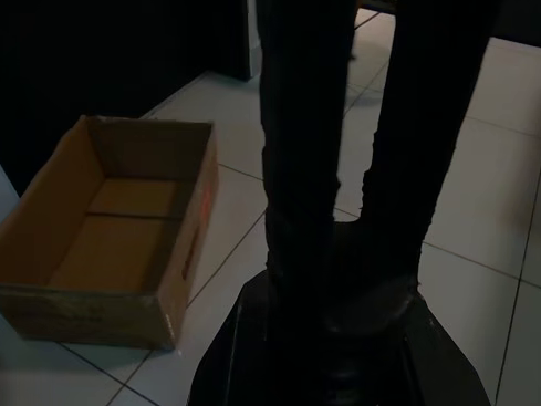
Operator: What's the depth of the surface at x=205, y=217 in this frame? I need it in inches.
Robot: 37.7
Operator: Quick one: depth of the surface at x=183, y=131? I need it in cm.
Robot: 98.4
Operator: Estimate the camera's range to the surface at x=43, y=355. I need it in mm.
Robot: 800
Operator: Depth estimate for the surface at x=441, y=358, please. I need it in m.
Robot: 0.070
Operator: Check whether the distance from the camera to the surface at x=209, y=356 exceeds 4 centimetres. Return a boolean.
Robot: True
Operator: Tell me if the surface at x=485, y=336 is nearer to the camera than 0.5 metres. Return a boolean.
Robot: False
